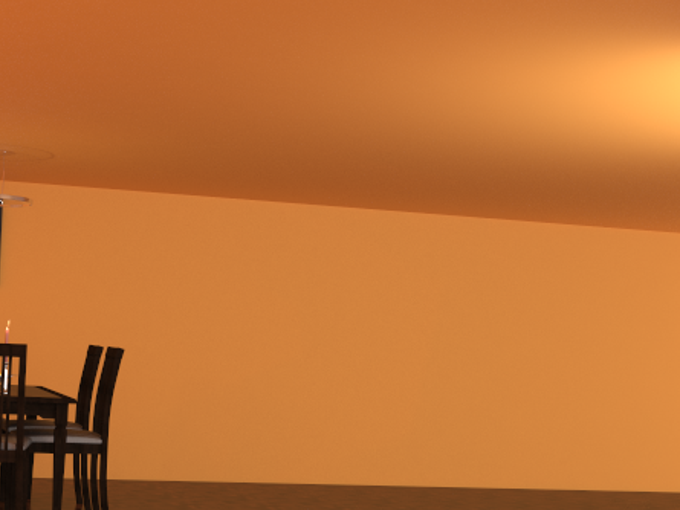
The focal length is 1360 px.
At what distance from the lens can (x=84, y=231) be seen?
7.89m

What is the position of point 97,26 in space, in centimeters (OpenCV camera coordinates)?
(-68, -64, 382)

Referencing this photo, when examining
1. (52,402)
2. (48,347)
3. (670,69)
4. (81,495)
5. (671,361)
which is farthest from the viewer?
(671,361)

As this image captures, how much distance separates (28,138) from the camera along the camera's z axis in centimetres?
602

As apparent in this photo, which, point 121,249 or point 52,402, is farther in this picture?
point 121,249

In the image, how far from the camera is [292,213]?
8.31 m

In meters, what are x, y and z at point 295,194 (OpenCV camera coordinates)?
(-0.26, -0.34, 7.84)

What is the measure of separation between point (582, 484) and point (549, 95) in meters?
4.82

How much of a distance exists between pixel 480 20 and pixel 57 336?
478cm

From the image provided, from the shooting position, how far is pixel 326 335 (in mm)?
8344

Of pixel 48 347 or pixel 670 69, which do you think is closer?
pixel 670 69

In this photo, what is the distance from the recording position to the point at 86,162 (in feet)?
22.3

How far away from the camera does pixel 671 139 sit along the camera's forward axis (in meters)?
5.39

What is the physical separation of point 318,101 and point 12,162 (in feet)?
8.54

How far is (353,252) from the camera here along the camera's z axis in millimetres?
8430

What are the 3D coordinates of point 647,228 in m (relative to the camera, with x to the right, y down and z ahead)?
(1.97, -0.16, 8.95)

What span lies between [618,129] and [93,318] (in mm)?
3748

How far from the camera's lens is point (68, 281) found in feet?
25.7

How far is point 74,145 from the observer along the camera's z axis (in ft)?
20.4

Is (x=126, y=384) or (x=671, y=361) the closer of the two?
(x=126, y=384)

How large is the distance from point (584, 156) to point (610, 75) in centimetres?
170

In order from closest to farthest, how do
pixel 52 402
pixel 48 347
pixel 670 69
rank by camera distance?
1. pixel 670 69
2. pixel 52 402
3. pixel 48 347

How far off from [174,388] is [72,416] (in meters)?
0.63
